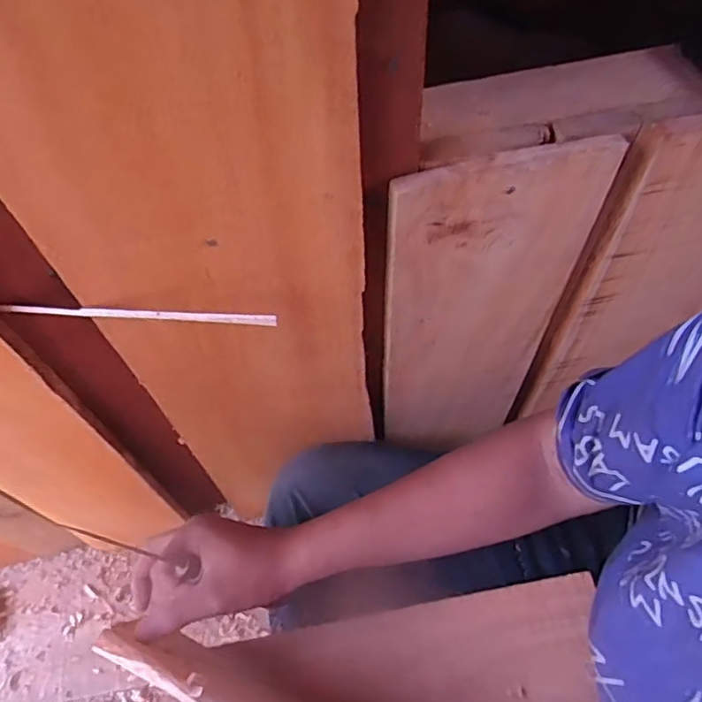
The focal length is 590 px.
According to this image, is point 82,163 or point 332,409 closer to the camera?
point 82,163

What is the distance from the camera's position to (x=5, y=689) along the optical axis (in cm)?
63.2

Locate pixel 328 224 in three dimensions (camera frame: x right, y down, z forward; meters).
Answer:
(-0.012, -0.068, 0.320)

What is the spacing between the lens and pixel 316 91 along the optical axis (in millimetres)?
252

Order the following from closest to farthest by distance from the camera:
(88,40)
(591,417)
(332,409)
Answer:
(88,40) → (591,417) → (332,409)

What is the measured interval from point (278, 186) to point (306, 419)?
27.7 cm

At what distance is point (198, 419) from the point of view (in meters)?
0.490

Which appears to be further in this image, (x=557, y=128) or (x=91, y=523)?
(x=91, y=523)

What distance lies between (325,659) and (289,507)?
0.126 metres

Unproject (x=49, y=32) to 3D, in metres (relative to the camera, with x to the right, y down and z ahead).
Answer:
(-0.109, -0.115, 0.215)

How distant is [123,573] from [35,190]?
1.802 feet

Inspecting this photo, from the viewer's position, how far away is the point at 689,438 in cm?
31.2

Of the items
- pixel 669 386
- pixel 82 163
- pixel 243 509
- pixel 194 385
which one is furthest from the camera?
pixel 243 509

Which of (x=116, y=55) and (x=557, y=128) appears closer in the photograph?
(x=116, y=55)

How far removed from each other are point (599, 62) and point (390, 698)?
0.459 m

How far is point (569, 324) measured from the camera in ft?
1.579

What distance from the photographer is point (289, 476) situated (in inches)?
20.79

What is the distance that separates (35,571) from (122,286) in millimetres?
520

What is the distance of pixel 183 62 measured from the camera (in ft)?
0.767

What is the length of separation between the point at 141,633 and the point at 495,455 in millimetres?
277

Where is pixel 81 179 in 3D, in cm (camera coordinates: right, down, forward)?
(-12.1, -7.7, 26.7)

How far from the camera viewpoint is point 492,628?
1.527ft

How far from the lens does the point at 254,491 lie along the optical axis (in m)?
0.652
